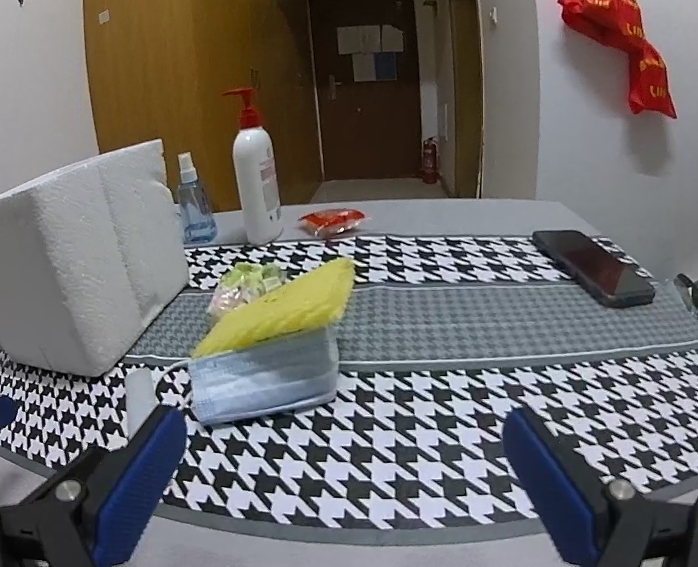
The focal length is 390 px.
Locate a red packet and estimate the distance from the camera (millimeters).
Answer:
(334,220), 470 millimeters

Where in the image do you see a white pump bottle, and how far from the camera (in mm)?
[255,186], 443 mm

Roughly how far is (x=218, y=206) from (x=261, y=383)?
1.480m

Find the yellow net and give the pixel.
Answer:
[286, 304]

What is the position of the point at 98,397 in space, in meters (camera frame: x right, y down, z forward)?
(-0.194, 0.086, 0.240)

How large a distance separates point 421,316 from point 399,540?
191mm

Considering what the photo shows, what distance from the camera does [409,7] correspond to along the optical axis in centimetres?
304.2

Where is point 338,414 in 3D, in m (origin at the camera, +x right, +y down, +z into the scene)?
(-0.006, 0.079, 0.222)

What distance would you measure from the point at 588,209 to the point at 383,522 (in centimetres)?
150.5

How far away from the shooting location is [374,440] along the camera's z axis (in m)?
0.203

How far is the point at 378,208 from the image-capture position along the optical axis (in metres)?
0.568

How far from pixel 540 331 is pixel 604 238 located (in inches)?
10.63

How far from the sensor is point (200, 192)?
0.492 metres

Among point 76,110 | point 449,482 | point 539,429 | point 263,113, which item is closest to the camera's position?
point 539,429

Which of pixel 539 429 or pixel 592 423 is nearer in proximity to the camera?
pixel 539 429

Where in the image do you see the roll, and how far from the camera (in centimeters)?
[140, 398], 22.7 centimeters

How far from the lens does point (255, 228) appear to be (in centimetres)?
46.7

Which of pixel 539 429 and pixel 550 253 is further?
pixel 550 253

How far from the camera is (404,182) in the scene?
379.1cm

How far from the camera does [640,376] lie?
21.6cm

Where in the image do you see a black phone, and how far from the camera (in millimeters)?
[595, 265], 344 millimeters

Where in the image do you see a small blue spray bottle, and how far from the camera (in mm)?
(197, 203), 493 mm

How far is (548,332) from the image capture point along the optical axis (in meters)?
0.276
